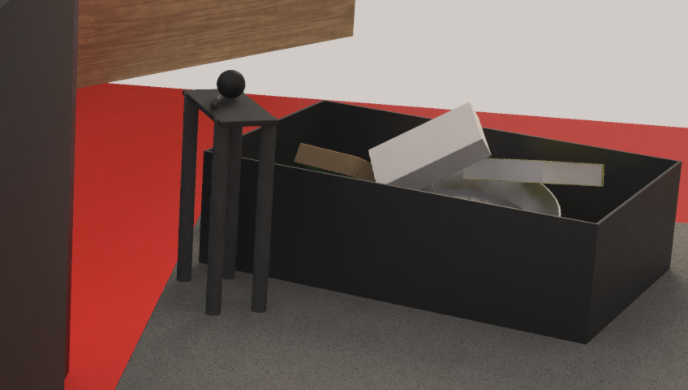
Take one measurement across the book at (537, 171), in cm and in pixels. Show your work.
Actual size ~ 20.7 cm
Opposite edges: (465, 167), (603, 175)
Apparent size = sqrt((603 - 465)**2 + (175 - 167)**2) = 138 px
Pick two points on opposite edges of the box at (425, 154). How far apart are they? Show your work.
Actual size ~ 17.0 cm
Opposite edges: (375, 178), (481, 128)
Apparent size = sqrt((481 - 375)**2 + (178 - 128)**2) = 117 px
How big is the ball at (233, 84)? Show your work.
Actual size ~ 3.9 cm
Opposite edges: (217, 84), (245, 84)
Apparent size = 245 - 217 = 28 px
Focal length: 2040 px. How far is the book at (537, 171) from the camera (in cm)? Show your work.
Distance from the camera = focal length * actual size / apparent size = 2040 * 20.7 / 138 = 306.0 cm
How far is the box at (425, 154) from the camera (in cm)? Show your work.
Distance from the camera = focal length * actual size / apparent size = 2040 * 17.0 / 117 = 296.4 cm
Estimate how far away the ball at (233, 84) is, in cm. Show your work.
Distance from the camera = focal length * actual size / apparent size = 2040 * 3.9 / 28 = 284.1 cm
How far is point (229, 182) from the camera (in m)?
2.897
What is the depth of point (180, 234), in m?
2.897
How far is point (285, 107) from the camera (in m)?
7.618
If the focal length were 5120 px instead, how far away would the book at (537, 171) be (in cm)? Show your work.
Distance from the camera = focal length * actual size / apparent size = 5120 * 20.7 / 138 = 768.0 cm
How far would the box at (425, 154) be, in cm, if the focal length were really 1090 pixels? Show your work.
Distance from the camera = focal length * actual size / apparent size = 1090 * 17.0 / 117 = 158.4 cm
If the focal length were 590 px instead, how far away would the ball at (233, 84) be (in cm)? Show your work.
Distance from the camera = focal length * actual size / apparent size = 590 * 3.9 / 28 = 82.2 cm
